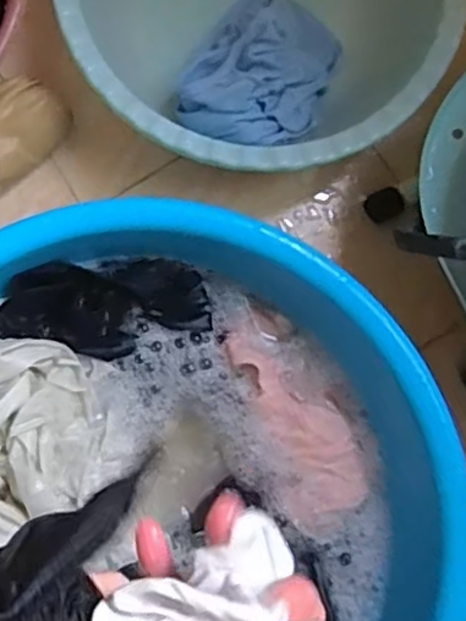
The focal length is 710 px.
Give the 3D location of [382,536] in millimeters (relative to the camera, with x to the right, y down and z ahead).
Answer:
(122, 186, 643)

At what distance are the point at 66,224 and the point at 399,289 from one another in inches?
14.79

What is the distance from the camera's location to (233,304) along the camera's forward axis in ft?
2.110

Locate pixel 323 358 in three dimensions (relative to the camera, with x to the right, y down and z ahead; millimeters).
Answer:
(78, 40, 651)

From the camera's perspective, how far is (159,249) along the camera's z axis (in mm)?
616

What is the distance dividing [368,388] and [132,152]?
32.9cm

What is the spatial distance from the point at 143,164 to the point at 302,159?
0.187m

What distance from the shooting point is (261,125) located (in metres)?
0.670

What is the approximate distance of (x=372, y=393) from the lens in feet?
2.158

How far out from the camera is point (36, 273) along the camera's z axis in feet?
1.914

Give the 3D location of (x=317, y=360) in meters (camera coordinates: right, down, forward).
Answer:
(0.072, 0.041, 0.648)

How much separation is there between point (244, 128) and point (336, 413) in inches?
10.78

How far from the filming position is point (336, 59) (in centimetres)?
75.1

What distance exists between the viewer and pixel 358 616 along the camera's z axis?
2.077ft

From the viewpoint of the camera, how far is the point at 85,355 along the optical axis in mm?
614

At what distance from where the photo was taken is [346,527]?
0.642 metres

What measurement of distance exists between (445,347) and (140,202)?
372mm

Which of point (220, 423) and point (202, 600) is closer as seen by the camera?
point (202, 600)

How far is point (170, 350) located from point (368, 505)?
21.3 cm
